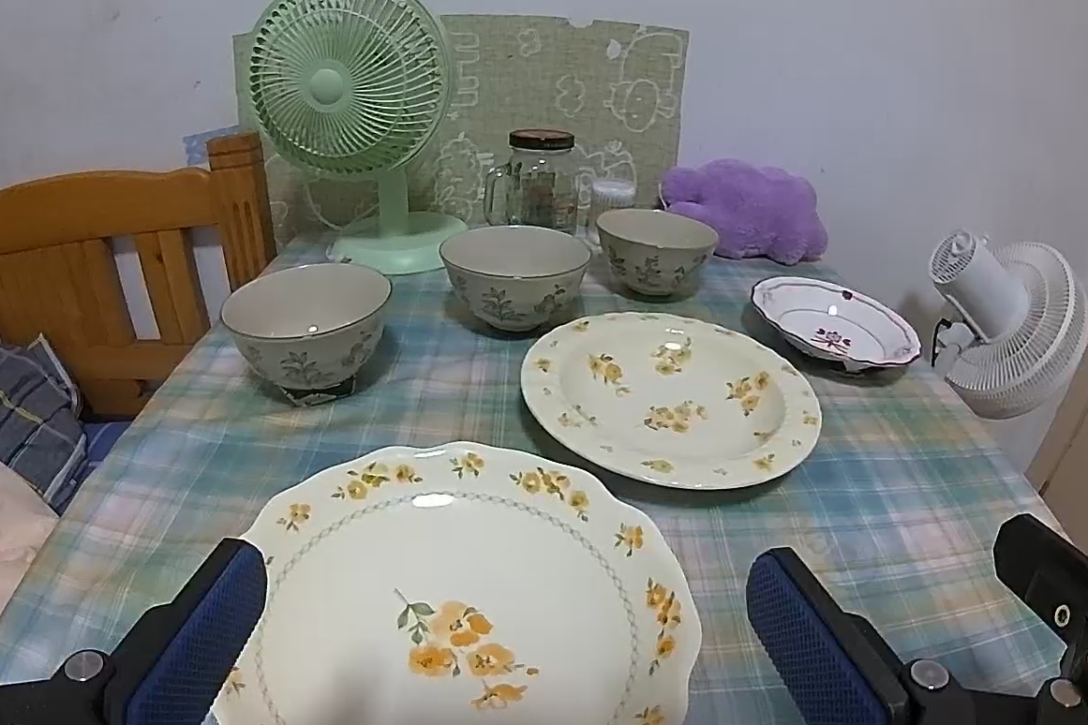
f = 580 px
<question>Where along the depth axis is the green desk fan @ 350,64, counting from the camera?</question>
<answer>About 454 mm from the camera.</answer>
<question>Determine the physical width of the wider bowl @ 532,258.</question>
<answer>That'd be about 104 mm.</answer>
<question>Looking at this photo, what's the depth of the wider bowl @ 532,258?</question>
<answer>Depth: 529 mm.</answer>
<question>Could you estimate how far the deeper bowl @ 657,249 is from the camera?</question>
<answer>I'd say 504 mm.</answer>
